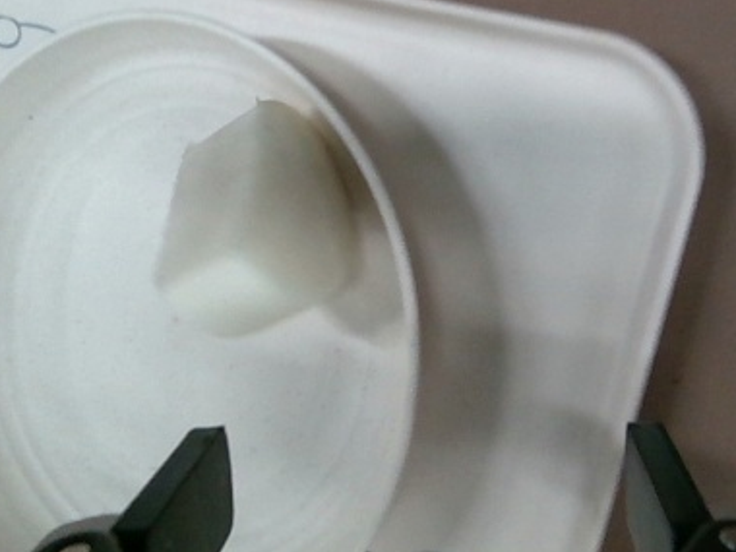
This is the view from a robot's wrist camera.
Estimate the sideways and vertical offset of the tray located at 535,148 from the gripper's line of sight. Use centimetres. Round it. Answer in a sentence.
Move the gripper 3 cm right and 6 cm up.
Looking at this frame, how far are the fingertips from the plate located at 61,380 in centimetres? Round it. Answer in a sentence.
That's about 18 cm.
How far must I push the gripper forward so the fingertips line up with the tray in centimetres? Round it. Tell me briefly.
6 cm in the pointing direction.
